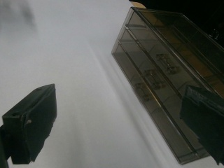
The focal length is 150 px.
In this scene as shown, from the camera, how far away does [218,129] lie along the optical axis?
70 millimetres

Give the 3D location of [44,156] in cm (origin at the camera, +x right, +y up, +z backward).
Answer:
(-7.9, -8.5, -17.2)

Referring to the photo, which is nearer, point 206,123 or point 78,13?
point 206,123

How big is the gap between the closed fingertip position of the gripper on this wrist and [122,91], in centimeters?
16.1

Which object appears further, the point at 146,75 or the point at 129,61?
the point at 129,61

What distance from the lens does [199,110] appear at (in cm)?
8.2

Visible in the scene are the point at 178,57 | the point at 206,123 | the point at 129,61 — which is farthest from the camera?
the point at 129,61

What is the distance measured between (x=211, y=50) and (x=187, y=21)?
0.075m

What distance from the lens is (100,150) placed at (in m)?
0.198

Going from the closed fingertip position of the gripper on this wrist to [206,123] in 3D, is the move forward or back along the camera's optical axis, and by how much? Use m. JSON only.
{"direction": "back", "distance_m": 0.035}

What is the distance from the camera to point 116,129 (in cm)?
22.4

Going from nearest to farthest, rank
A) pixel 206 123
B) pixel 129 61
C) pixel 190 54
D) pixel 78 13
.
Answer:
pixel 206 123
pixel 129 61
pixel 190 54
pixel 78 13

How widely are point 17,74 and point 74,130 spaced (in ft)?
0.409

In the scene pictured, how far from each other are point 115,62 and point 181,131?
0.177 meters

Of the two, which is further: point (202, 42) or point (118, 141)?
point (202, 42)

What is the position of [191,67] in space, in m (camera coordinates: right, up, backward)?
(0.096, 0.020, -0.191)

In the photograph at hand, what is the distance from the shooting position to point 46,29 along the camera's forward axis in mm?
311

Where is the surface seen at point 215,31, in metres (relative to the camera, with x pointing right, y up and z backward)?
(1.115, 0.566, -1.708)

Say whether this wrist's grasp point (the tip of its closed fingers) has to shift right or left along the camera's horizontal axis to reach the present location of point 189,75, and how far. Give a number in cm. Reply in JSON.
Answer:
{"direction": "right", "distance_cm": 9.2}

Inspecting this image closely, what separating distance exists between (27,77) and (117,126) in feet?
0.516

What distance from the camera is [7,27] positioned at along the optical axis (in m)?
0.280

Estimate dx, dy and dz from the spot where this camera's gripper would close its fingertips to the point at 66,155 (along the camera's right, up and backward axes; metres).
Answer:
(-0.057, -0.081, -0.068)

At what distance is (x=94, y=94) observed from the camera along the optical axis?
0.821 feet

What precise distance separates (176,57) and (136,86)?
3.66 inches

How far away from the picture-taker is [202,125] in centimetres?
8.0

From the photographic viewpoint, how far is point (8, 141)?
0.059 m

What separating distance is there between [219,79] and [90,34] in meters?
0.269
